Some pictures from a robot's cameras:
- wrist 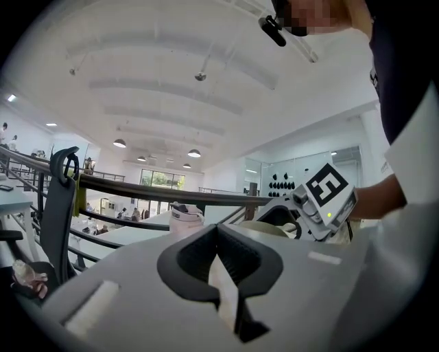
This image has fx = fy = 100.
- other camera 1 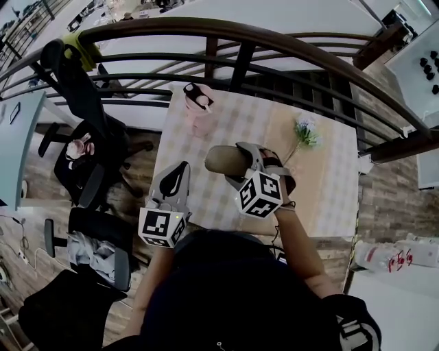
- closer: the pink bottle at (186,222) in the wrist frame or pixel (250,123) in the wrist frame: the pink bottle at (186,222) in the wrist frame
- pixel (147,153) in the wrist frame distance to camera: 5.88 metres
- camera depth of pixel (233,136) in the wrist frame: 3.94 metres
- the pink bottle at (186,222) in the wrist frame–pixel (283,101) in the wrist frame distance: 2.83 metres
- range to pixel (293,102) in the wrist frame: 1.58 metres
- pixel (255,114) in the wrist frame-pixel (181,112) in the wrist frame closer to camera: pixel (255,114) in the wrist frame
